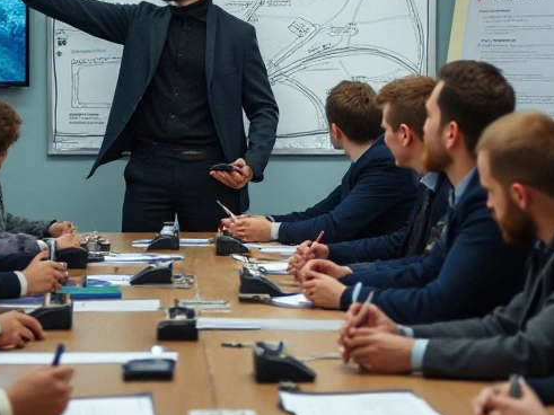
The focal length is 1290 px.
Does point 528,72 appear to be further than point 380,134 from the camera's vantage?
Yes

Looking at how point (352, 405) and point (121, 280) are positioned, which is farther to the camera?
point (121, 280)

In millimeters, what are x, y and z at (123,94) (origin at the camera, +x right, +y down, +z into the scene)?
(-651, -481, 5414)

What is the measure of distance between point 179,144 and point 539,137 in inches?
121

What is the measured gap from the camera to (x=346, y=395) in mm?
2171

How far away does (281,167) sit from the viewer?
6.39 m

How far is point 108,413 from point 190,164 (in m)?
3.32

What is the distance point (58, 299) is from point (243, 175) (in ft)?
7.26

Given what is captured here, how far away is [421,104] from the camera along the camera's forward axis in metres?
3.57

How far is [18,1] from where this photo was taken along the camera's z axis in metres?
6.07

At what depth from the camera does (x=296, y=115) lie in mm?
6325

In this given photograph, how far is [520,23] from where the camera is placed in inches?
237

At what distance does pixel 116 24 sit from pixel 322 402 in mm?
3738

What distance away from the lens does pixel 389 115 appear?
364 centimetres

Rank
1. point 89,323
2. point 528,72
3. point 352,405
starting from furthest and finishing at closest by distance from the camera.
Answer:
point 528,72
point 89,323
point 352,405

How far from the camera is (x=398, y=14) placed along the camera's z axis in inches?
249

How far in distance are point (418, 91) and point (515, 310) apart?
43.8 inches

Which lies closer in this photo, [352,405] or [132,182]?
[352,405]

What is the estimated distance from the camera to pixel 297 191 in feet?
21.1

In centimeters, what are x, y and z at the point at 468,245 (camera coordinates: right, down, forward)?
(43, 8, 292)

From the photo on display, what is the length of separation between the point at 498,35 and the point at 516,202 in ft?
12.4

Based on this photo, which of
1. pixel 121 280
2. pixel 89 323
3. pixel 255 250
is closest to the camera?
pixel 89 323

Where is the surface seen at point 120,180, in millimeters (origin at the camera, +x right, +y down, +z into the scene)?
(-776, -131, 6332)
